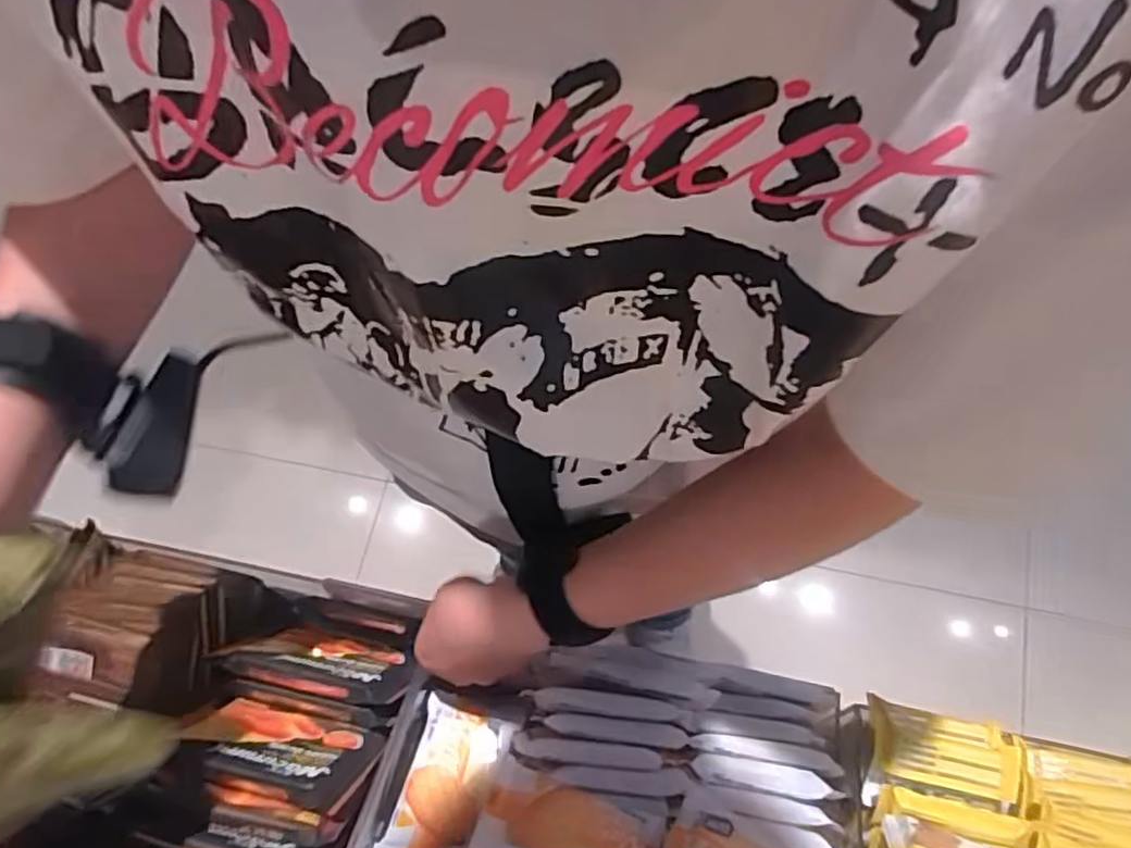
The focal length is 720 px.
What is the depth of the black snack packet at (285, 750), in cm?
44.3
